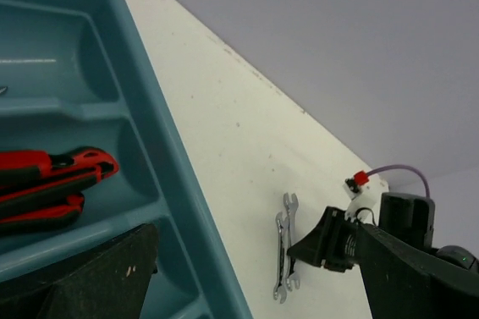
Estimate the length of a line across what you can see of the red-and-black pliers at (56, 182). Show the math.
Actual span ≈ 6.7 cm
Edge pixels: (55, 154), (59, 228)
Span in the image = √((59 - 55)² + (228 - 154)²) = 74 px
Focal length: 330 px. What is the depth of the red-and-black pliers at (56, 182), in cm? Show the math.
Depth = focal length · actual span / span in the image = 330 · 6.7 / 74 = 29.9 cm
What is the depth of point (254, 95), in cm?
65.4
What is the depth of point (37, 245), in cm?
24.9
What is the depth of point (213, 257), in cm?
36.1
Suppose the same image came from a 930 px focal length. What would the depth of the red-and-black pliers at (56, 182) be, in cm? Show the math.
Depth = focal length · actual span / span in the image = 930 · 6.7 / 74 = 84.2 cm
